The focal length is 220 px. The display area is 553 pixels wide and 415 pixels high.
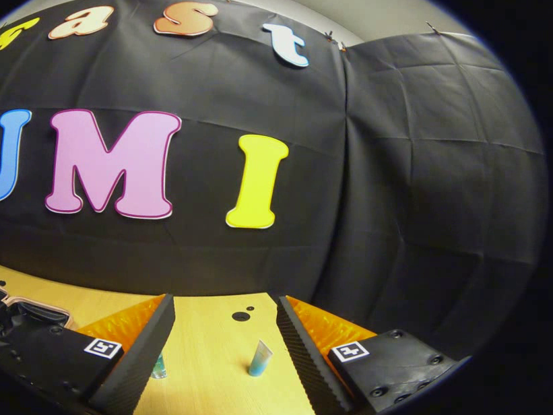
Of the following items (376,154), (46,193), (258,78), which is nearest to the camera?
(46,193)

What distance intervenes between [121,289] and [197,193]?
44.7 cm

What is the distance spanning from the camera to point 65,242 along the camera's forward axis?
37.7cm

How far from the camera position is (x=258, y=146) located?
0.612 meters

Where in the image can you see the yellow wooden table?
(211,393)

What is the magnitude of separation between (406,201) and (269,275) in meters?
0.581

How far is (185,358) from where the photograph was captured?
0.349 m

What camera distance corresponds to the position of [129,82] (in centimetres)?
37.5

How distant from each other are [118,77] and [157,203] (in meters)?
0.431

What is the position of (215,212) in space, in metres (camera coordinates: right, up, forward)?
(-0.172, -0.017, 0.586)

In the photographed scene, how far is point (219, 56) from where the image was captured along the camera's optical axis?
19.48 inches

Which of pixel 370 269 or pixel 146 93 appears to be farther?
pixel 370 269

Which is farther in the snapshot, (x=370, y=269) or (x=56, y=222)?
(x=370, y=269)

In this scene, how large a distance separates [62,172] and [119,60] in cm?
40.1

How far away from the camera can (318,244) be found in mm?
834

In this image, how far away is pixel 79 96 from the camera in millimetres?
302

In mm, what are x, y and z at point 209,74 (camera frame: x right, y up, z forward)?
(-171, 446, 493)

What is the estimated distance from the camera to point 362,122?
2.563 ft

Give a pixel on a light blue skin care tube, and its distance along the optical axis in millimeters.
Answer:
[259,360], 329 millimeters
